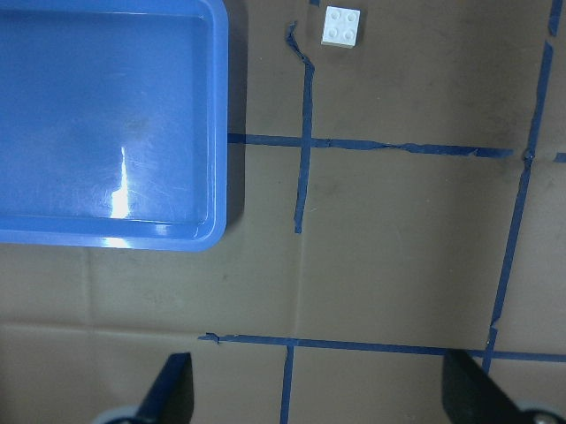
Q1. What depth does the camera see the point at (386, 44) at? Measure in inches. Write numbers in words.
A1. Sixteen inches.

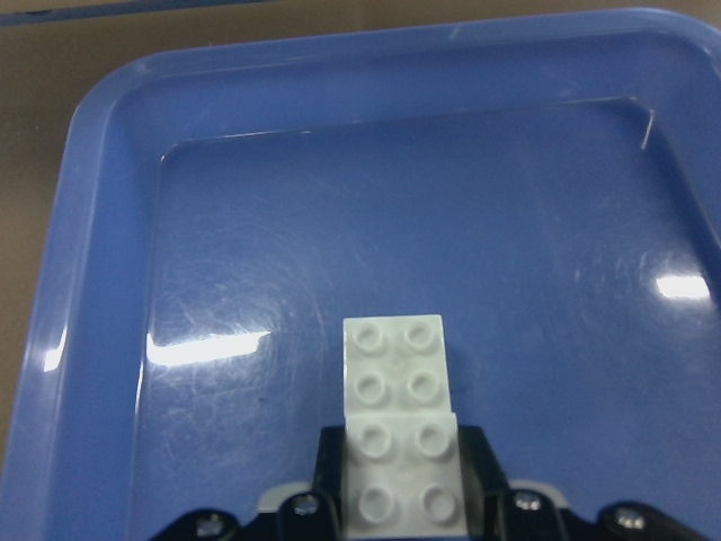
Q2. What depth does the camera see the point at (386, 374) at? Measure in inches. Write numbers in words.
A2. Six inches.

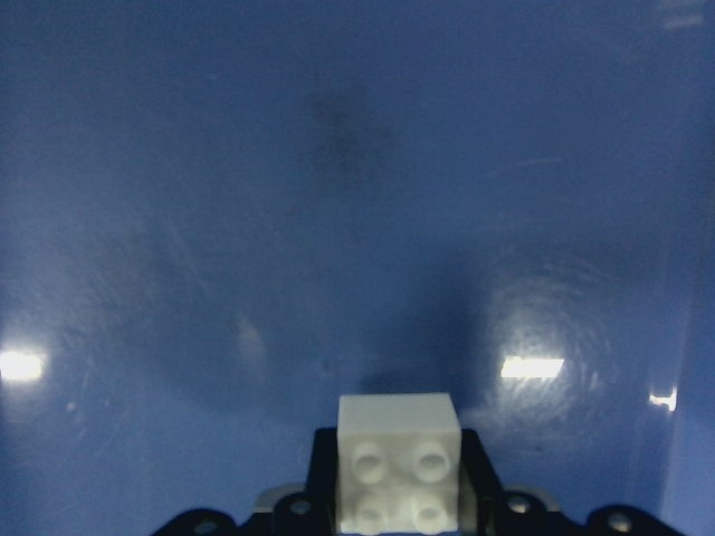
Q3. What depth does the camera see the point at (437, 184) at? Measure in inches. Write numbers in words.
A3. Six inches.

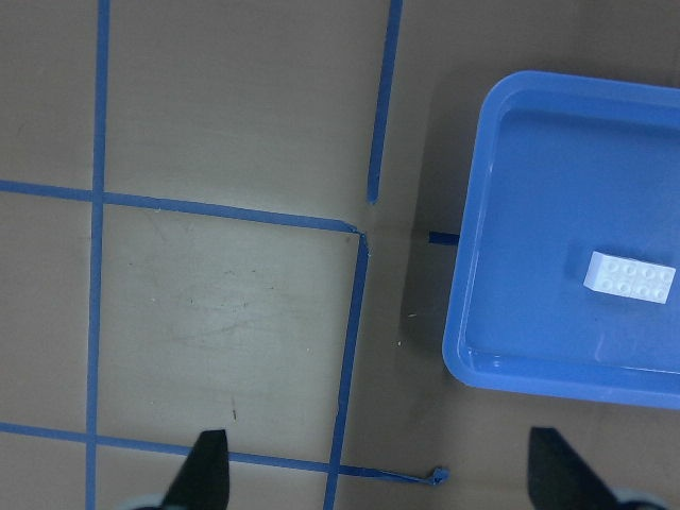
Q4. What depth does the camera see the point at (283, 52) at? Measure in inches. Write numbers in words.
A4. Sixteen inches.

